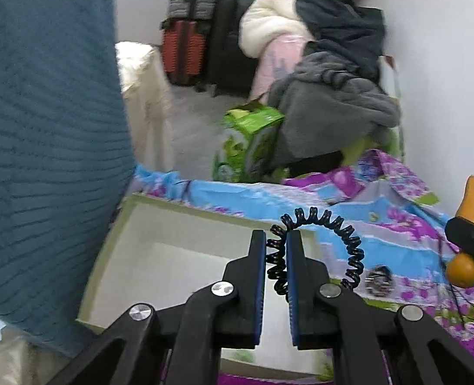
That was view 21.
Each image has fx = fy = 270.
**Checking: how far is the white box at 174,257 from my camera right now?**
Approx. 39 cm

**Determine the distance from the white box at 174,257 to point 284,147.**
Approx. 56 cm

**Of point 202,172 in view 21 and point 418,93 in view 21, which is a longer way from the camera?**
Point 202,172 in view 21

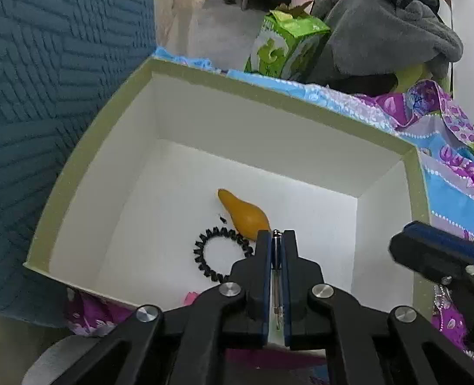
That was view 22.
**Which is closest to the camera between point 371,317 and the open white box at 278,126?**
Point 371,317

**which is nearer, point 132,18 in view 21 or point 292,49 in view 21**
Point 292,49 in view 21

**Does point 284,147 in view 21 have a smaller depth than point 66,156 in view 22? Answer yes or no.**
No

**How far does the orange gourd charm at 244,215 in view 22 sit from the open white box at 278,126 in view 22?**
Approx. 8 cm

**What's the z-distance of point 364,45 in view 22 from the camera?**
Approx. 51 cm

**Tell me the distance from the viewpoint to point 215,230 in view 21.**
Approx. 35 cm

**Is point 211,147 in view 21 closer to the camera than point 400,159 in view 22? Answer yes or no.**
No

